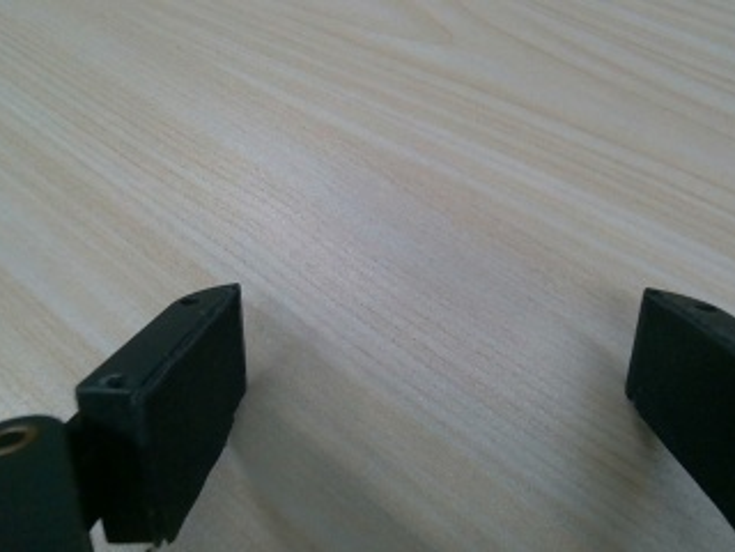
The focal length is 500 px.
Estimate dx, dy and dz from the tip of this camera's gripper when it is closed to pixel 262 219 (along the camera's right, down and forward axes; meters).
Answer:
(-0.039, -0.020, 0.013)

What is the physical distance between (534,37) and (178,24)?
0.374 feet

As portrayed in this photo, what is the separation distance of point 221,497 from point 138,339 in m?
0.041

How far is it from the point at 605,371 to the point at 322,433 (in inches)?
2.36

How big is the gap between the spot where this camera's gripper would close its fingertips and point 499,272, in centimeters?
1.9

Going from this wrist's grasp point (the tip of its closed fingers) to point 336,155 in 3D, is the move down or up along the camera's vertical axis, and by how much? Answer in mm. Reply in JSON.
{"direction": "up", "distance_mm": 39}

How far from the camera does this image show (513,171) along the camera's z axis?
0.423 ft

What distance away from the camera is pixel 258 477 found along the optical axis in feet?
0.314

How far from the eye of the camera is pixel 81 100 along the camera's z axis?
5.81 inches

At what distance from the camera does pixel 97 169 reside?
0.134 m

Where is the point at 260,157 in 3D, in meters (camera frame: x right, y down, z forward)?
(-0.028, -0.032, 0.134)

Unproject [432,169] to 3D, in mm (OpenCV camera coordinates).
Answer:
(17, -28, 130)

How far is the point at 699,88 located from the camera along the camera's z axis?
0.141 metres

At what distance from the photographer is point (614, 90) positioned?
0.142m

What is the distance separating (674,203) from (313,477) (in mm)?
108

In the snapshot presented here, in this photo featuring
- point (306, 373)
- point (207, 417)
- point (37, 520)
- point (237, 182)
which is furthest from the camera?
point (237, 182)

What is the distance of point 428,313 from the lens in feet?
0.362

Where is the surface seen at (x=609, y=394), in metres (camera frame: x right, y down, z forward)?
(0.050, 0.024, 0.100)

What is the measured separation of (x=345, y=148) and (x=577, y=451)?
0.092m

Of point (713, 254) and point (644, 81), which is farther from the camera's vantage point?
point (644, 81)

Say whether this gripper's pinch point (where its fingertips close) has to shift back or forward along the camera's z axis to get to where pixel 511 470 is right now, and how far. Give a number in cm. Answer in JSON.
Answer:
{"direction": "back", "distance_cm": 1.8}

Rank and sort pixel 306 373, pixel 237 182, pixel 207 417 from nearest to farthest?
pixel 207 417, pixel 306 373, pixel 237 182

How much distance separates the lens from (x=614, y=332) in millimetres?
107

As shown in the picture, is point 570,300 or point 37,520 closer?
point 37,520

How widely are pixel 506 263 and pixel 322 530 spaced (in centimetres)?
6.9

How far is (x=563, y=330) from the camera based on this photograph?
0.107 meters

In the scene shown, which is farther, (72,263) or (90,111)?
(90,111)
